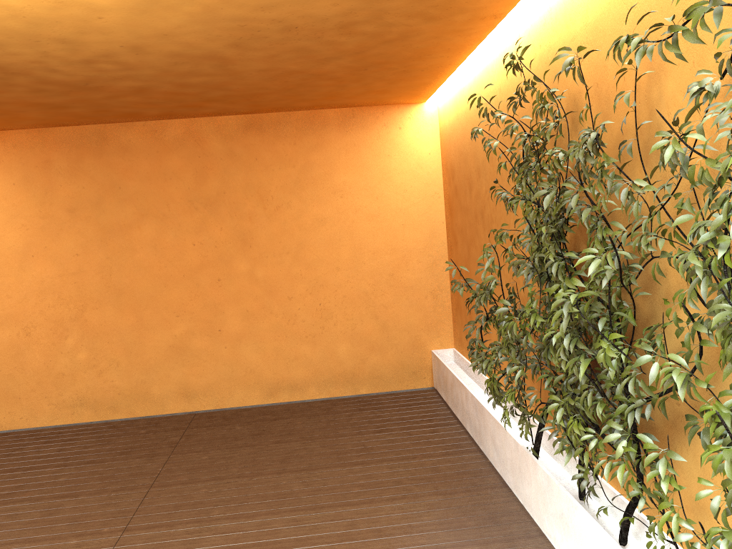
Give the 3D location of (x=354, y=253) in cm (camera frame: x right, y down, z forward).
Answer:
(-12, -22, 663)

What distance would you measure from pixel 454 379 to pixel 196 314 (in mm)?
2734

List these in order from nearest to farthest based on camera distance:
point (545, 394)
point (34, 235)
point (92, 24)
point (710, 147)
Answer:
1. point (710, 147)
2. point (92, 24)
3. point (545, 394)
4. point (34, 235)

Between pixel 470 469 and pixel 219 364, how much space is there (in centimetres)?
311

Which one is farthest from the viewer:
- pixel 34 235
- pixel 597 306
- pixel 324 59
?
pixel 34 235

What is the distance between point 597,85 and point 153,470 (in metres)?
4.21

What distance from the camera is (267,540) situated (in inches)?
147

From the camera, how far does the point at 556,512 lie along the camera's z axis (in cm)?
334

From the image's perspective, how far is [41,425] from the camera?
6.50 meters

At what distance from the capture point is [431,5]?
139 inches

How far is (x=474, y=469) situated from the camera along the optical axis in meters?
4.53

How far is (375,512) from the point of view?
3981 mm

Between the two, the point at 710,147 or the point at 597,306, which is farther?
the point at 597,306

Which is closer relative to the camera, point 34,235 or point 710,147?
point 710,147

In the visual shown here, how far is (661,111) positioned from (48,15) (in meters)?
2.93

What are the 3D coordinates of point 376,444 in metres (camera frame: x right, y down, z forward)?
(0.08, 1.39, 5.19)

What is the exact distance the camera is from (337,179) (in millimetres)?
6554

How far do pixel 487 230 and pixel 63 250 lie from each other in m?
4.22

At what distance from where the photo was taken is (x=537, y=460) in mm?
3621

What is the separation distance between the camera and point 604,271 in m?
2.27

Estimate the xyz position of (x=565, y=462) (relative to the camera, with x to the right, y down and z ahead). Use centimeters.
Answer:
(90, 84, 285)

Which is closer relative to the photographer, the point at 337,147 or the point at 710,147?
the point at 710,147

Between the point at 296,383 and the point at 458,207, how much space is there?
249 centimetres
